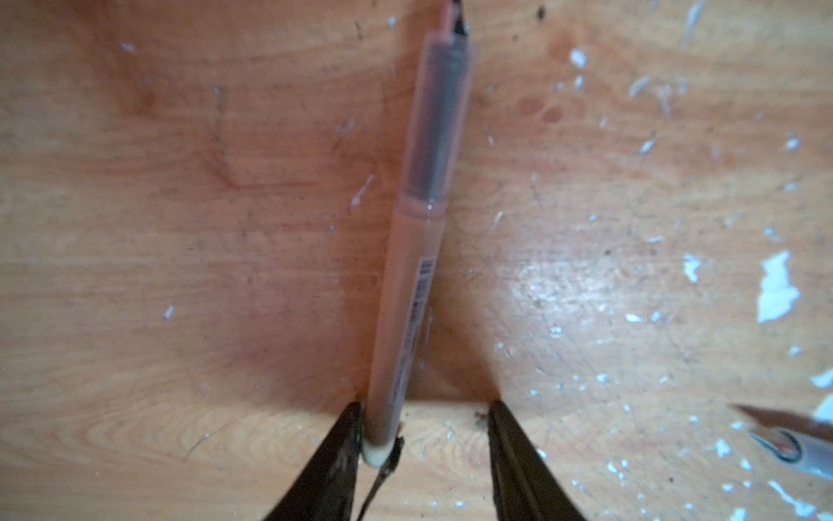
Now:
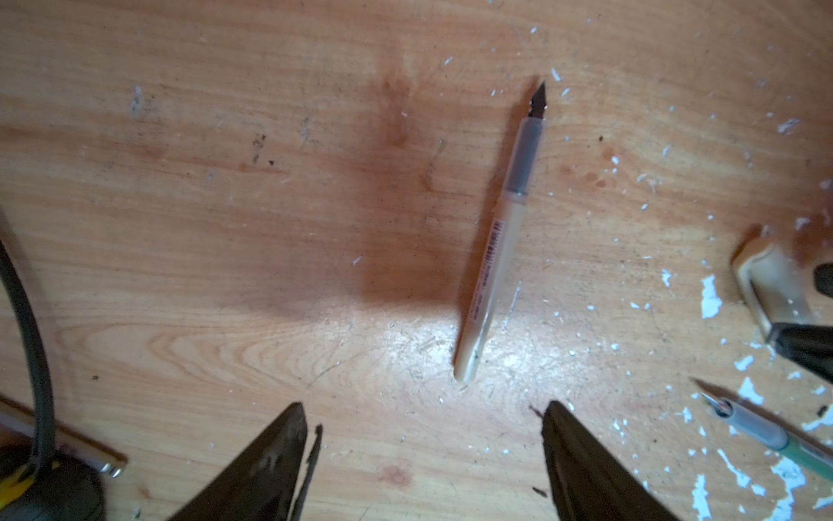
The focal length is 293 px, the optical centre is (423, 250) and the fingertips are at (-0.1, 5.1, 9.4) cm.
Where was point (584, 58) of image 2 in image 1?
out of view
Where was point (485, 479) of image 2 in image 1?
out of view
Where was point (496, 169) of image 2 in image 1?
[338, 125]
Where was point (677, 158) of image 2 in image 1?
[721, 24]
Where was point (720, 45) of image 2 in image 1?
out of view
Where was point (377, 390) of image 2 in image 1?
[270, 457]
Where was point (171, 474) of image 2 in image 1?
out of view
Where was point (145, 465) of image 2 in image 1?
out of view
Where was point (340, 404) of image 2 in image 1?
[231, 475]
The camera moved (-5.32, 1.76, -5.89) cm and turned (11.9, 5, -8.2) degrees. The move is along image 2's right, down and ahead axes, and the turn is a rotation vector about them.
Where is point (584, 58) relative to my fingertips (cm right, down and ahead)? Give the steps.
Match in image 1: out of view, so can't triangulate
Depth ≈ 11.8 cm
Right of the camera ≈ 6.5 cm
Down from the camera ≈ -7.2 cm
From the fingertips = (right, down, depth) - fingertips = (6.5, -7.2, 11.8) - (-0.1, 5.1, 9.4) = (6.6, -12.3, 2.4) cm
Would closing now pinch that exact spot? no
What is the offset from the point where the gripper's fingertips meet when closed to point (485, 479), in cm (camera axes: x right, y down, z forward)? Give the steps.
Match in image 1: out of view, so can't triangulate
Depth ≈ 15.6 cm
Right of the camera ≈ 3.3 cm
Down from the camera ≈ 11.5 cm
From the fingertips = (right, down, depth) - fingertips = (3.3, 11.5, 15.6) - (-0.1, 5.1, 9.4) = (3.4, 6.4, 6.2) cm
Would closing now pinch that exact spot? no
